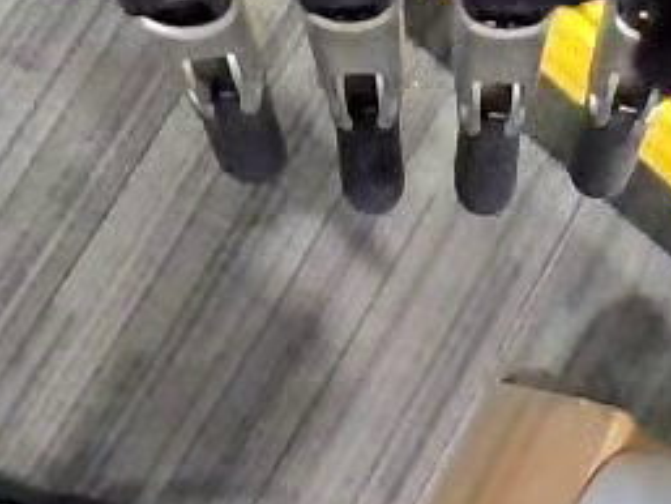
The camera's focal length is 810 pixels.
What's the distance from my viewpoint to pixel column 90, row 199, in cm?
58.9
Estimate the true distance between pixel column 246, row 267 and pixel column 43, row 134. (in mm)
156
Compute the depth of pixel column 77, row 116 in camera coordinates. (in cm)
59.3
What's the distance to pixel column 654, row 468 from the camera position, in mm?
474
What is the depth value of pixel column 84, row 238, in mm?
586
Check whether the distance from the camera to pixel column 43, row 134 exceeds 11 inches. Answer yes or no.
Yes
